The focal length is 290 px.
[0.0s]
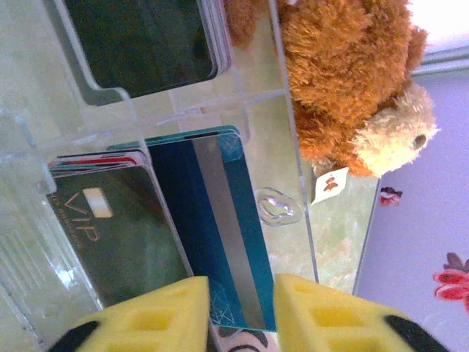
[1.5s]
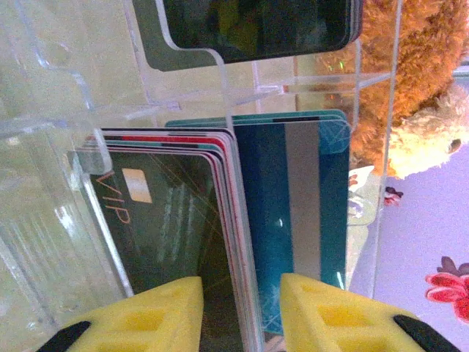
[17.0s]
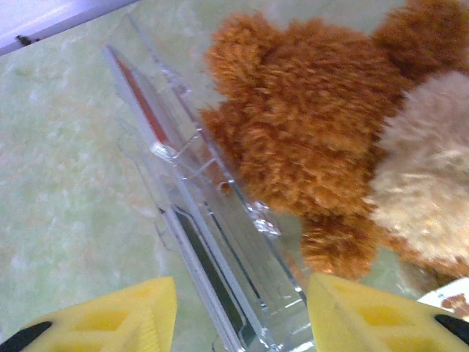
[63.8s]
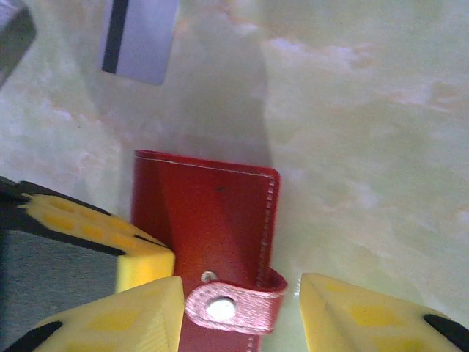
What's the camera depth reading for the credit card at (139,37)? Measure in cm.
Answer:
15.3 cm
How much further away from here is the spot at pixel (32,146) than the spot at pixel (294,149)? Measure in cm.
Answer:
8.9 cm
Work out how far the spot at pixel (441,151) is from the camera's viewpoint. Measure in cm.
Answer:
9.5 cm
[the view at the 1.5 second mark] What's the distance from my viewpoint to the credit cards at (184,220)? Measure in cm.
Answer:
8.5 cm
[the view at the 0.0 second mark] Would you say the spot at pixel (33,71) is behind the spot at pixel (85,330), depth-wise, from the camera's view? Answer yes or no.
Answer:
yes
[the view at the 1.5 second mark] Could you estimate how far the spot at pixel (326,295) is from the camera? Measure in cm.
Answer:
7.4 cm
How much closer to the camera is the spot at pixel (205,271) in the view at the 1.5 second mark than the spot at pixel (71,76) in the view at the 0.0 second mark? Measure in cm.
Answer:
4.9 cm
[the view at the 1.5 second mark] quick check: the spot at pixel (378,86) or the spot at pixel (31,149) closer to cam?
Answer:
the spot at pixel (31,149)
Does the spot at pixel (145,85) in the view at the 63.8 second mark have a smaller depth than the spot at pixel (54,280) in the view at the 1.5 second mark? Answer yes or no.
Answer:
no
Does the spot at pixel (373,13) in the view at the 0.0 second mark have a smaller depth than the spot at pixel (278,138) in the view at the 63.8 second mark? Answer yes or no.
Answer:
no
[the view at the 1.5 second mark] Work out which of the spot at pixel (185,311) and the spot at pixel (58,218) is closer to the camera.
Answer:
the spot at pixel (185,311)
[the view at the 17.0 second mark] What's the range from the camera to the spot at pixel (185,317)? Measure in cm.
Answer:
23.6 cm
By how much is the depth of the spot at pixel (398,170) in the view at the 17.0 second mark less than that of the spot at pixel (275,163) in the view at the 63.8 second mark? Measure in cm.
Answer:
2.1 cm
